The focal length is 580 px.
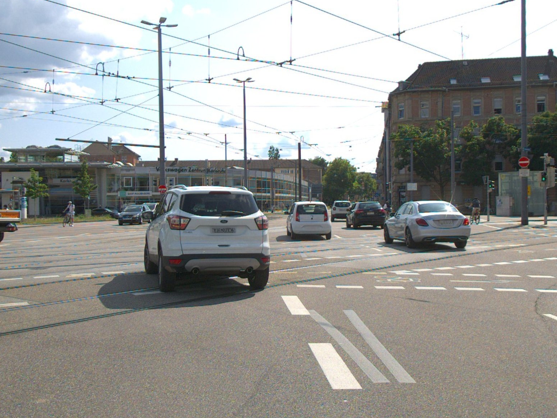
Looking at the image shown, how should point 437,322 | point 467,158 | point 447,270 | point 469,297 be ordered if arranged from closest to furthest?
point 437,322
point 469,297
point 447,270
point 467,158

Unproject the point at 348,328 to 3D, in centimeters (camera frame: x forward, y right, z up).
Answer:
(701, 84, -136)

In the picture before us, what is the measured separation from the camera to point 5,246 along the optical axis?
20.9 metres

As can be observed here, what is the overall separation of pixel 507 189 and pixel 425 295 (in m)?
53.2

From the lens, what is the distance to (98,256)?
53.4 ft

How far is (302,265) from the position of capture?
13.5m

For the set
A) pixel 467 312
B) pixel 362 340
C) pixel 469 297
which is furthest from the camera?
pixel 469 297

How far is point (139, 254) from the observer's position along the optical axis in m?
16.8

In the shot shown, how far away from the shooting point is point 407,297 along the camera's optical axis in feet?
30.2

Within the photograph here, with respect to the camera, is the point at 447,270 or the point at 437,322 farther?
the point at 447,270

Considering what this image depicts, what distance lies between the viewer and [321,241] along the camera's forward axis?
22.3 meters

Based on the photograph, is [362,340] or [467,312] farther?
[467,312]

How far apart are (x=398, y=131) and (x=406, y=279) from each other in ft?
195

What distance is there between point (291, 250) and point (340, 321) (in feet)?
34.2

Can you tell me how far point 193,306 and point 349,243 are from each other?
13.1 m

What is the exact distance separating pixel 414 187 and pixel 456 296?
54.9m

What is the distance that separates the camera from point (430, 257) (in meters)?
15.1

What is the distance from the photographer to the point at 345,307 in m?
8.28

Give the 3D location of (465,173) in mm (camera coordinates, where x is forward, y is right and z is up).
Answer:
(76564, 24282, 4448)

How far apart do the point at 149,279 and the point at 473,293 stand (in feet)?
19.3

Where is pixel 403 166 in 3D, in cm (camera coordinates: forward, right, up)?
(7225, 1534, 494)

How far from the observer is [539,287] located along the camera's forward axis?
1047 centimetres

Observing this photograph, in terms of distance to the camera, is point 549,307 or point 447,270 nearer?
point 549,307
